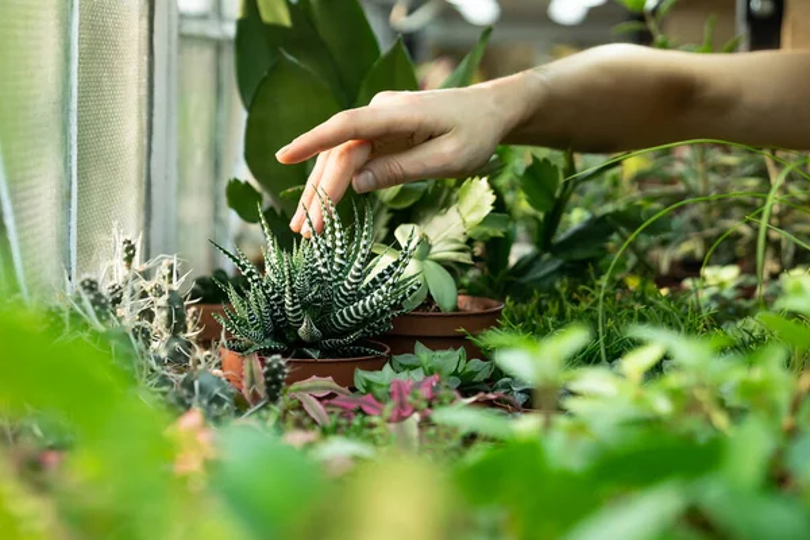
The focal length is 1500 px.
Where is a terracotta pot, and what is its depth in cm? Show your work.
Location: (311, 366)
Edge pixels: (223, 369), (385, 363)
Size in pixels = sqrt((385 - 223)^2 + (369 - 363)^2) = 162 px
True size ≈ 10.8 cm
Distance from the camera = focal length * true size / size in pixels = 1500 * 10.8 / 162 = 100.0 cm
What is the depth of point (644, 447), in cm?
62.5
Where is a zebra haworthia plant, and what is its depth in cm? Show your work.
Location: (316, 292)
Edge pixels: (222, 321), (408, 262)
Size in pixels = sqrt((408 - 222)^2 + (321 - 262)^2) = 195 px
True size ≈ 13.3 cm
Distance from the camera = focal length * true size / size in pixels = 1500 * 13.3 / 195 = 102.3 cm
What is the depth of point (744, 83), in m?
1.38
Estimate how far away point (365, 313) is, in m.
1.01
